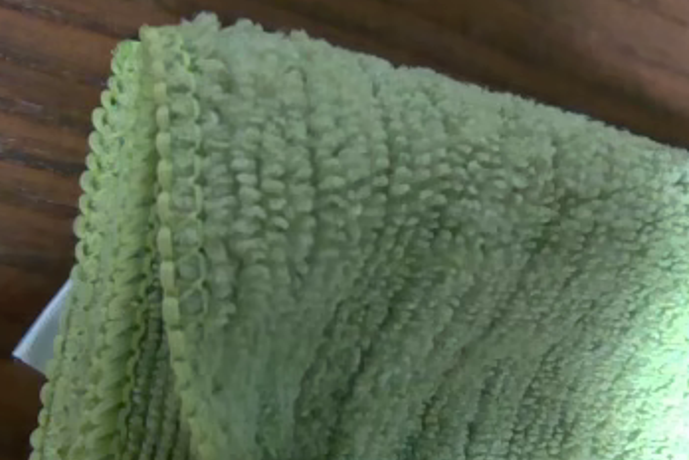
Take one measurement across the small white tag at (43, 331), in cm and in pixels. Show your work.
True size: about 1.1 cm
Opposite edges: (28, 363), (69, 281)
Size in pixels = sqrt((69 - 28)^2 + (363 - 281)^2) = 92 px
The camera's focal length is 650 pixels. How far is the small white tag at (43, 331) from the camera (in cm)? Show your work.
Depth = focal length * true size / size in pixels = 650 * 1.1 / 92 = 7.8 cm
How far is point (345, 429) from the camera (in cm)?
8.8
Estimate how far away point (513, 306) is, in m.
0.093
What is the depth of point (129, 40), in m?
0.074
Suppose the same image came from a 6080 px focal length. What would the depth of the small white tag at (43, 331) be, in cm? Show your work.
Depth = focal length * true size / size in pixels = 6080 * 1.1 / 92 = 72.7 cm
